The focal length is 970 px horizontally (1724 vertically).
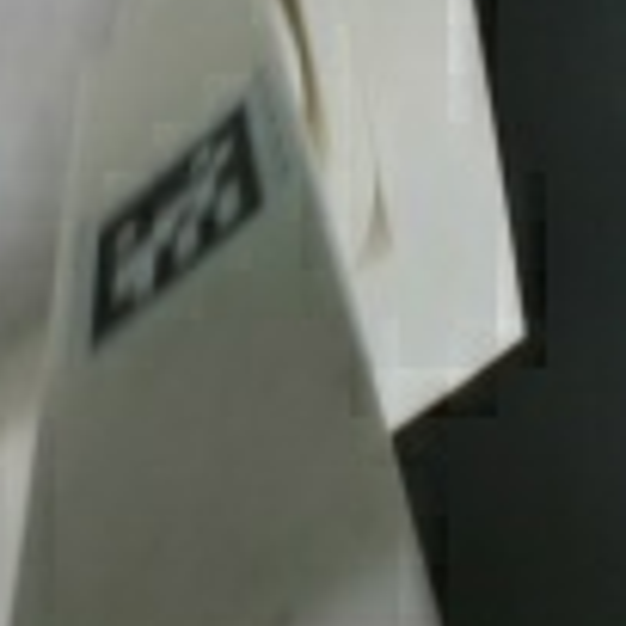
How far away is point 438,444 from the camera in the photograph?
0.717 ft

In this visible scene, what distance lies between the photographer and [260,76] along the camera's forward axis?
0.12 meters

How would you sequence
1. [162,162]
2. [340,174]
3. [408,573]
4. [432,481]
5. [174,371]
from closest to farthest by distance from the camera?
[408,573]
[174,371]
[162,162]
[340,174]
[432,481]

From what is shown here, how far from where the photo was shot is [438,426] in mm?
217

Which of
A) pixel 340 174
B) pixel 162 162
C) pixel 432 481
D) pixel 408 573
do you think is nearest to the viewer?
pixel 408 573

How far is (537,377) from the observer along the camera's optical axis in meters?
0.22

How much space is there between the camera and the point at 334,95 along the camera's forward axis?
16.5 centimetres

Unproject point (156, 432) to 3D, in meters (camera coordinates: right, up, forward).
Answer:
(-0.014, -0.006, 0.087)

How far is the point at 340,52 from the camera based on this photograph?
164mm

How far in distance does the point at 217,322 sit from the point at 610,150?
137 mm

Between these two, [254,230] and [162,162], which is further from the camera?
[162,162]

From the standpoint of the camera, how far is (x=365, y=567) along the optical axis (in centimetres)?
6.8

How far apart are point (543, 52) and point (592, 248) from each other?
0.03 meters

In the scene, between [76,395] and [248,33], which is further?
[248,33]

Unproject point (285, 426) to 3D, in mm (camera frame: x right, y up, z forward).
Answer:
(-2, -5, 79)

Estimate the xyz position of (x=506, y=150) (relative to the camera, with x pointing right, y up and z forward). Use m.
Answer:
(0.040, 0.019, 0.204)

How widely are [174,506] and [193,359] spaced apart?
1.3cm

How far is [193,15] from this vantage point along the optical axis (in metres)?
0.15

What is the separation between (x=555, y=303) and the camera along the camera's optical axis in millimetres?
214

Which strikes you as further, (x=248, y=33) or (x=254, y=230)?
(x=248, y=33)

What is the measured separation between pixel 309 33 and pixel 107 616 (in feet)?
0.32

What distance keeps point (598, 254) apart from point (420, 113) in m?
0.06

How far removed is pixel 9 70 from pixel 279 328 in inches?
4.39
